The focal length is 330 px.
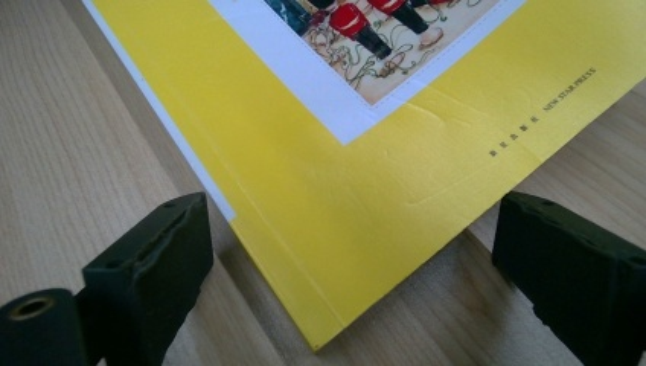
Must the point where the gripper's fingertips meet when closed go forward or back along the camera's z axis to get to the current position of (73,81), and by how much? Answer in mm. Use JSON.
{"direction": "forward", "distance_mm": 22}

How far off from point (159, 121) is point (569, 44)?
13.9cm

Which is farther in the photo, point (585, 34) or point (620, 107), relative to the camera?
point (620, 107)

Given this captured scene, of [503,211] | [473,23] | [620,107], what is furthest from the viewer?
[620,107]

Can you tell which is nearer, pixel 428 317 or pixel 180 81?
pixel 428 317

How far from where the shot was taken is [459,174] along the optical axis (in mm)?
90

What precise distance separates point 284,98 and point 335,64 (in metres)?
0.021

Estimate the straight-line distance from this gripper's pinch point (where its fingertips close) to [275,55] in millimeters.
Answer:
56

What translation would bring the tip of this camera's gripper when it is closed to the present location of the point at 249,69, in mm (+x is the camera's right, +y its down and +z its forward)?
(-34, -45, 0)

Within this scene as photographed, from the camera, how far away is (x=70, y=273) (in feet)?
0.320

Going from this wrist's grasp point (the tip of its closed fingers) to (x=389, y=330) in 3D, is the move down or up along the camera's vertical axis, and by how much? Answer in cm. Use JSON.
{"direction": "down", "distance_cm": 3.4}

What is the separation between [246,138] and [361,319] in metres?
0.063

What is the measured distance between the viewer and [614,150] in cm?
11.8

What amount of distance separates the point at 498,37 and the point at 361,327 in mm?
97

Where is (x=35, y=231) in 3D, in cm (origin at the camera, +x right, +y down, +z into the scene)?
(-9.1, 1.5, 10.4)

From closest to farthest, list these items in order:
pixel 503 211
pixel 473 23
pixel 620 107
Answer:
pixel 503 211 < pixel 473 23 < pixel 620 107

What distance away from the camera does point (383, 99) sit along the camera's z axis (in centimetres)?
10.2

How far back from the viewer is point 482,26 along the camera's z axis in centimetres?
10.6

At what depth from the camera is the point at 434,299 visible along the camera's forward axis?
94mm

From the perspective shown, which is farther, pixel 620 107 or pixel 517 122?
pixel 620 107

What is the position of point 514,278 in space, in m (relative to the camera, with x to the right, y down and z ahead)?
(0.046, 0.023, 0.079)

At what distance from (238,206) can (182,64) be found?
0.200ft

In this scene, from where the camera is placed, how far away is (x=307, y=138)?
0.100 meters

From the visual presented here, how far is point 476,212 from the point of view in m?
0.084

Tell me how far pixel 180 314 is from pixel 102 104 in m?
0.100

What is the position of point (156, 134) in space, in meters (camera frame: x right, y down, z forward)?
(-0.061, -0.017, 0.121)

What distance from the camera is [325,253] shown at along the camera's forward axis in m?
0.086
